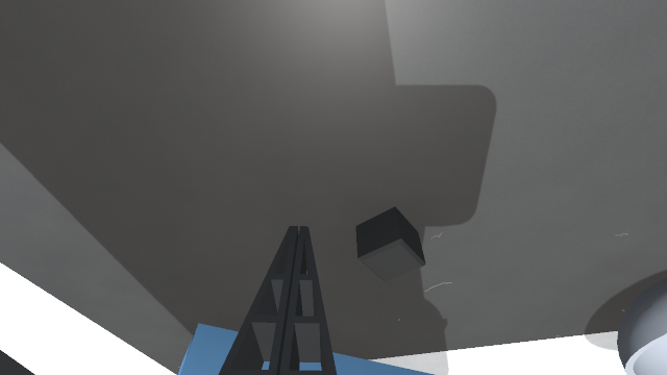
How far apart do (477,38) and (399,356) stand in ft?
0.620

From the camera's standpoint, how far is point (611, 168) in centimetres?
10.8

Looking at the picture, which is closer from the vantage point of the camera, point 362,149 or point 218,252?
point 362,149

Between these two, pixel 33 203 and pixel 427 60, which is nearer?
pixel 427 60

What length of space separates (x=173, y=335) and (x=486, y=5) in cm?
21.2

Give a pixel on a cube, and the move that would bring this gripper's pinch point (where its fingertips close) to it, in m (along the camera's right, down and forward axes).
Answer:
(389,245), offset (0.029, 0.002, 0.006)

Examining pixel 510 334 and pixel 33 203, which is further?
pixel 510 334

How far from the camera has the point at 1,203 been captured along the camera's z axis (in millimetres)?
122

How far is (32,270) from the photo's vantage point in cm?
14.9

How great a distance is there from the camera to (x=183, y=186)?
0.116m

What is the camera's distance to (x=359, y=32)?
0.082m

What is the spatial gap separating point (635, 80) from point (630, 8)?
0.021 m

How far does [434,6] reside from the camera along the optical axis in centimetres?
7.8

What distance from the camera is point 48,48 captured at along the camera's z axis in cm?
8.6

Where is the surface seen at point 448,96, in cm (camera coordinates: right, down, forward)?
(3.2, -2.6, 9.3)

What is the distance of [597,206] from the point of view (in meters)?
0.120

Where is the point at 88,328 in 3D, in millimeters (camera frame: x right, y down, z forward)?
(-139, 80, 187)

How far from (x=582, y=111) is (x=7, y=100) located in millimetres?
166
